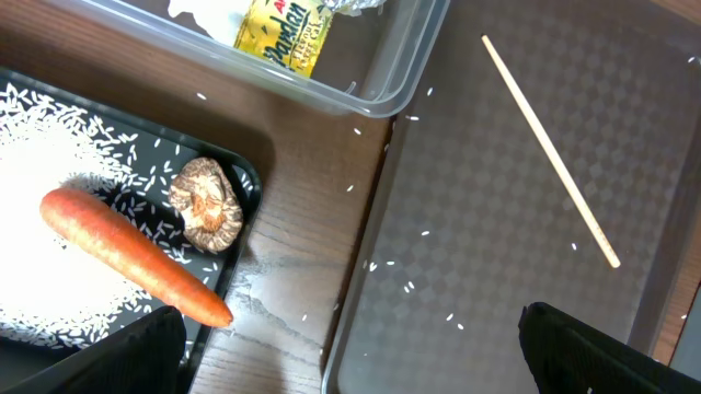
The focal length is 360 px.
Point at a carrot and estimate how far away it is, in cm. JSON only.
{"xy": [93, 228], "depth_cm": 20.7}
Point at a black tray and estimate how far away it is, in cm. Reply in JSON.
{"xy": [25, 359], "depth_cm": 23.7}
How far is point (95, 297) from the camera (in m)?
0.24
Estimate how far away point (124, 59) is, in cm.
23.9
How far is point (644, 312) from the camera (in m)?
0.34
